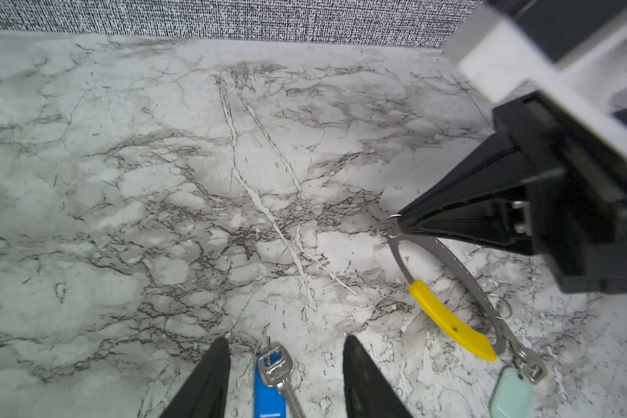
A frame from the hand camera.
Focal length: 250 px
Prompt: If a zoomed-in crop is centered on the metal key at (275,373) and I want it on the pale mint-green key at (510,402) instead, which way do I slide the crop, right or left?
Response: right

Prompt: Would a leftward swipe starting at the metal key at (275,373), as seen by the camera, head toward the pale mint-green key at (510,402)?
Response: no

